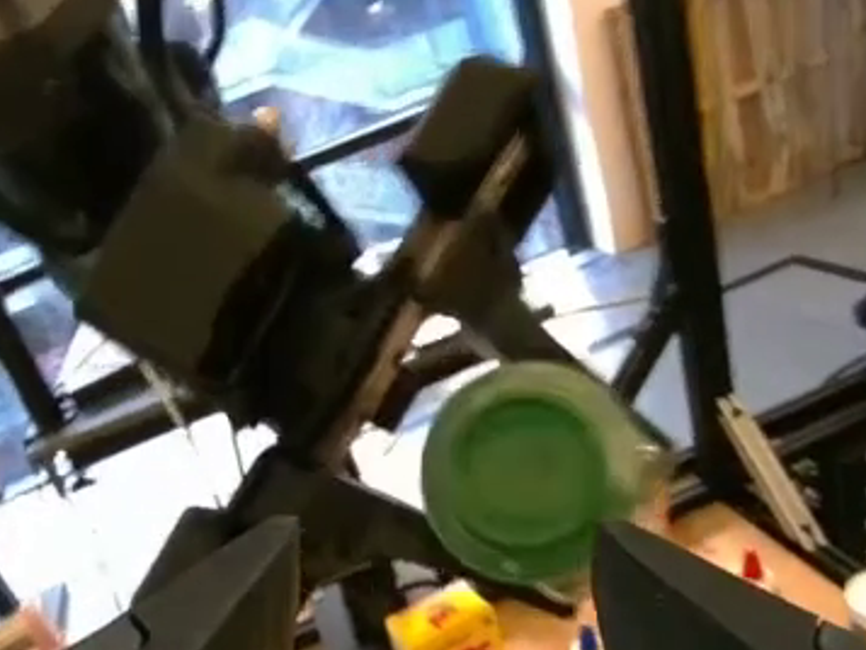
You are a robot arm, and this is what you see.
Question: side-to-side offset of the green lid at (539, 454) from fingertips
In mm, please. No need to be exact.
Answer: 24 to the right

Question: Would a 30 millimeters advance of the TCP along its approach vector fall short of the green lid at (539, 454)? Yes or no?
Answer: yes

